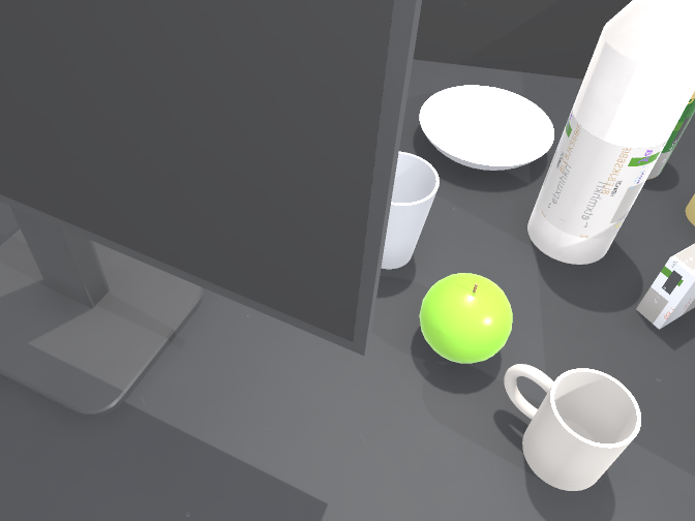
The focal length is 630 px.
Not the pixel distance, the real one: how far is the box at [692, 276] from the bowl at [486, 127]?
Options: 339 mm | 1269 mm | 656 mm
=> 339 mm
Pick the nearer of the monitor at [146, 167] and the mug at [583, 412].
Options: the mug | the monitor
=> the monitor
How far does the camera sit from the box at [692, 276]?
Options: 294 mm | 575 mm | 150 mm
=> 575 mm
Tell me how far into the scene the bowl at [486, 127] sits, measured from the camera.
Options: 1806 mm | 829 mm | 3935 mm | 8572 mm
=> 829 mm
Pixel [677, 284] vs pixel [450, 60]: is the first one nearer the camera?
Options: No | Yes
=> Yes
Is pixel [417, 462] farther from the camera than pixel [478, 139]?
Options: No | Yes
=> No
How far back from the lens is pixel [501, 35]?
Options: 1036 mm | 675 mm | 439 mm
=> 1036 mm
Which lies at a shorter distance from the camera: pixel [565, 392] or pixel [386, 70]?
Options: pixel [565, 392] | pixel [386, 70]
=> pixel [386, 70]
